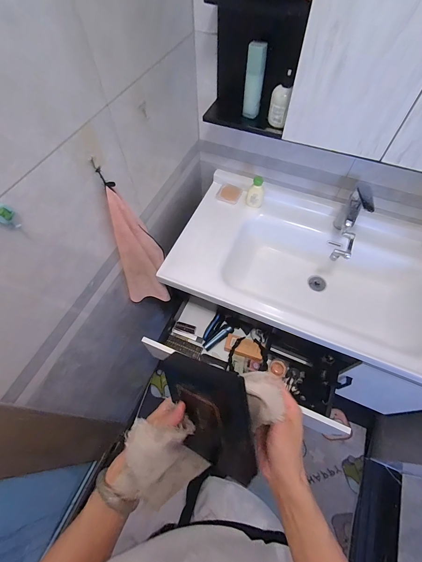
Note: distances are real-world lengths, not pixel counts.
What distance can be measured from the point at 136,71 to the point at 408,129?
60.6cm

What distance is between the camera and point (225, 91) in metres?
0.779

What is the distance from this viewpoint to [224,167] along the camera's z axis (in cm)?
103.9

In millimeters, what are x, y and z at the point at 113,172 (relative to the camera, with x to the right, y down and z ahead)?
(-223, -249, 610)

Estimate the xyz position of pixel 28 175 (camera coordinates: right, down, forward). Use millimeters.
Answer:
(-298, -172, 436)

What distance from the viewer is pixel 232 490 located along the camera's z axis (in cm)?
49.5

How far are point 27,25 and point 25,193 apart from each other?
0.738 feet

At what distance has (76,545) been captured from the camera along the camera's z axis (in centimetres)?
33.3

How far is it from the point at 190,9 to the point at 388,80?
0.514m

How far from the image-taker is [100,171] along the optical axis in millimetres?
568

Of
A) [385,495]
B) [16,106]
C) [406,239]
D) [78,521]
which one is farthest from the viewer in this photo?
[385,495]

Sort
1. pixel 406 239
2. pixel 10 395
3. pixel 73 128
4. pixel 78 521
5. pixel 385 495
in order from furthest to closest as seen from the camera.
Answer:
1. pixel 385 495
2. pixel 406 239
3. pixel 10 395
4. pixel 73 128
5. pixel 78 521

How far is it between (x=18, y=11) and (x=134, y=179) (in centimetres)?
36.8

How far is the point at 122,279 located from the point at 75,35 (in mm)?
562

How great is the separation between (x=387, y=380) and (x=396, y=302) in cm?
33.2

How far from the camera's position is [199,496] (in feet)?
1.515

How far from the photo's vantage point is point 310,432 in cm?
128.5

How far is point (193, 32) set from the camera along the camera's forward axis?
714 mm

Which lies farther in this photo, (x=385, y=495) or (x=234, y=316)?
(x=385, y=495)

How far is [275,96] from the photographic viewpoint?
0.696 m

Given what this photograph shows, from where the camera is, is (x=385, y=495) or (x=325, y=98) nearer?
(x=325, y=98)

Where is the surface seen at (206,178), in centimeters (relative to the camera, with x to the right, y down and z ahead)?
(-1.8, -41.0, 107.3)

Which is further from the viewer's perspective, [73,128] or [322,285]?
[322,285]
